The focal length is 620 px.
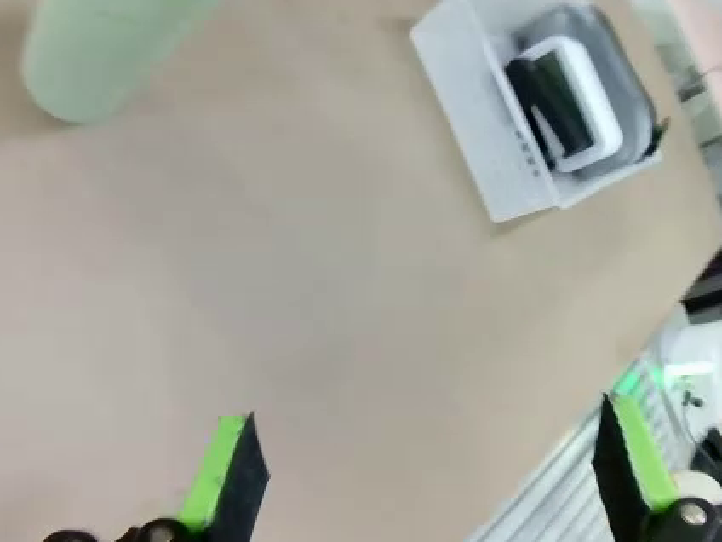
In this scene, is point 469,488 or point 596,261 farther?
point 596,261

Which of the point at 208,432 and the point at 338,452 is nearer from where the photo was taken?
the point at 208,432

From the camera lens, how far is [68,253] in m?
0.302

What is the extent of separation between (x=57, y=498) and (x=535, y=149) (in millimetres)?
417

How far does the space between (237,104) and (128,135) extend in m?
0.085

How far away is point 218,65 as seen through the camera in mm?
393

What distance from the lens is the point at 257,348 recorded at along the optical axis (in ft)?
1.183

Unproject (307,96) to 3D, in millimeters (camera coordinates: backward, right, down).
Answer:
(-437, -40, -127)

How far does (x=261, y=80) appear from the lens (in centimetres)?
41.4

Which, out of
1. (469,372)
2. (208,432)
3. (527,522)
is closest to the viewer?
(208,432)

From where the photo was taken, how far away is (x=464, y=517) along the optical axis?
1.407 feet

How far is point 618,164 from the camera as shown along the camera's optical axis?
0.617m

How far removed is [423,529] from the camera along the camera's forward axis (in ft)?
1.319

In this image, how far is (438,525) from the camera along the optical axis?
0.412 metres

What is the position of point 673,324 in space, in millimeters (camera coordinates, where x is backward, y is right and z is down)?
(-1018, 564, 103)

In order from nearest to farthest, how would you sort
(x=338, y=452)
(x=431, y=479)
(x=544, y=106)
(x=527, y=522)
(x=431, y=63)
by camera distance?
(x=338, y=452)
(x=431, y=479)
(x=431, y=63)
(x=544, y=106)
(x=527, y=522)

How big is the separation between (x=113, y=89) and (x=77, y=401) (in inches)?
6.28

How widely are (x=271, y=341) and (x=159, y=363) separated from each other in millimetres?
73

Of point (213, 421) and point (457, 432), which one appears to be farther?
point (457, 432)

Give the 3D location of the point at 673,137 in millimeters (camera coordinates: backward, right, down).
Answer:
(-947, 535, -224)

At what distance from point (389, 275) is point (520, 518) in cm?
40.1

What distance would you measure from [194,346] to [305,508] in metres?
0.117

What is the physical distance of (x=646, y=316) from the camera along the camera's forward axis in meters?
0.698
